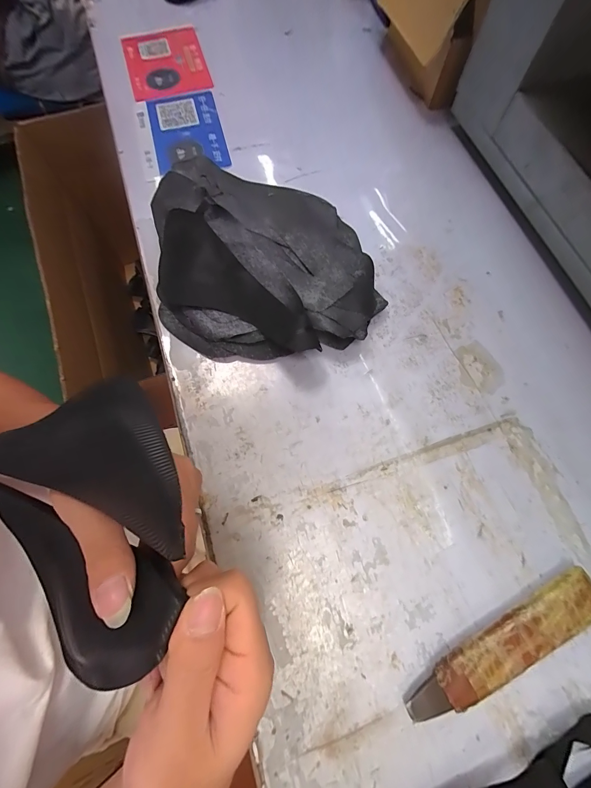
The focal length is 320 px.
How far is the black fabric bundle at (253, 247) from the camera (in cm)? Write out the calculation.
Endpoints: (159, 302), (387, 302)
Actual size ≈ 27.1 cm
Size in the image = 387 - 159 = 228 px
Depth = focal length · actual size / size in the image = 320 · 27.1 / 228 = 38.0 cm
